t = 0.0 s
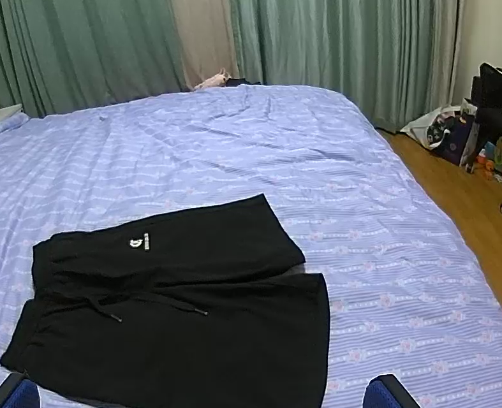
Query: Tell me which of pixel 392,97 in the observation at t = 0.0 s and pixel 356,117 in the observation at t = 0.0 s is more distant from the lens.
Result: pixel 392,97 in the observation at t = 0.0 s
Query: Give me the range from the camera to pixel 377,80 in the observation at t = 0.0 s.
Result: ~2.54 m
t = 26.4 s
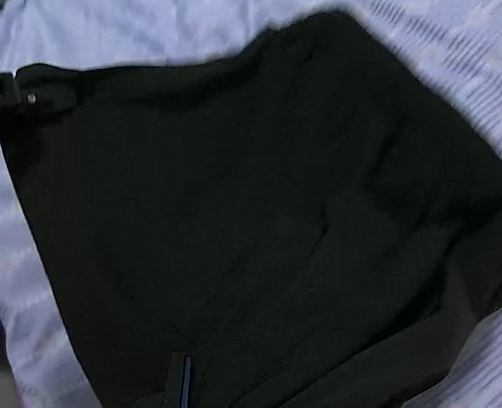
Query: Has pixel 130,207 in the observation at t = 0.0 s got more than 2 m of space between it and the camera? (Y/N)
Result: N
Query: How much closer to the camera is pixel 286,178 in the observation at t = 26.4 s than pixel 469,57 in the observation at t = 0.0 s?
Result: 2.23 m
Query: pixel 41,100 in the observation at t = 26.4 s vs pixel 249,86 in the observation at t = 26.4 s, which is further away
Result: pixel 249,86 in the observation at t = 26.4 s
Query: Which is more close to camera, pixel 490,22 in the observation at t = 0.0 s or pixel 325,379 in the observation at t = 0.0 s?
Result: pixel 325,379 in the observation at t = 0.0 s
